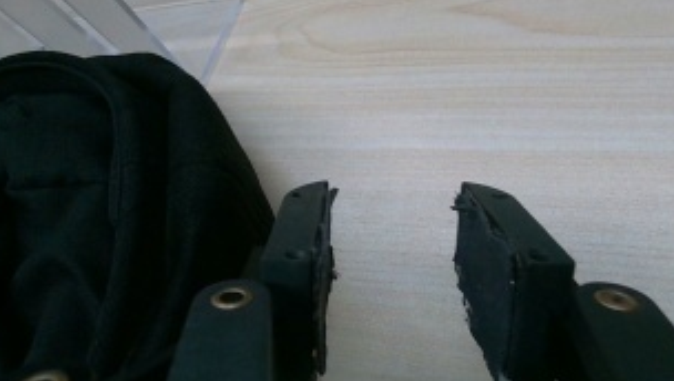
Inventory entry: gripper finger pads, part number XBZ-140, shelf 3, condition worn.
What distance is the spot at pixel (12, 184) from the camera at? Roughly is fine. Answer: about 14 cm
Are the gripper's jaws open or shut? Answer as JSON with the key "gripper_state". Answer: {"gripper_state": "open"}
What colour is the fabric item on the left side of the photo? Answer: Black
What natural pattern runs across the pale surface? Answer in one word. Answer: Woodgrain
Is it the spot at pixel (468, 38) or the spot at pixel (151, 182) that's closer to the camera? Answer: the spot at pixel (151, 182)
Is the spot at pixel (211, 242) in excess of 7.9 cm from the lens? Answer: yep
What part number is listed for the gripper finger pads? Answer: XBZ-140
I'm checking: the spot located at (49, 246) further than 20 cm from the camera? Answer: nope
